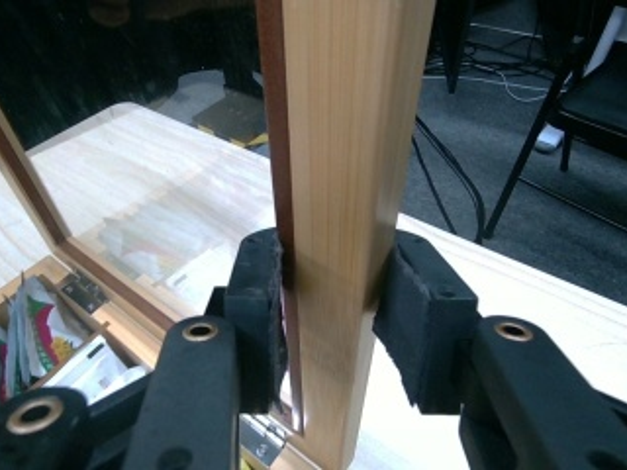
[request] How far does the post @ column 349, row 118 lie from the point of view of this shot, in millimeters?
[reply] 67 mm
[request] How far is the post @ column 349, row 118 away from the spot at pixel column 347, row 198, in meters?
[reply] 0.015 m
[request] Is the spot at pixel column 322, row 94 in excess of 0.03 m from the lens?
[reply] yes
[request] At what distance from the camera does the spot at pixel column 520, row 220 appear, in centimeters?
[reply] 127.1 cm
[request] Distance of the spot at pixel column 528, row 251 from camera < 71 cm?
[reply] no
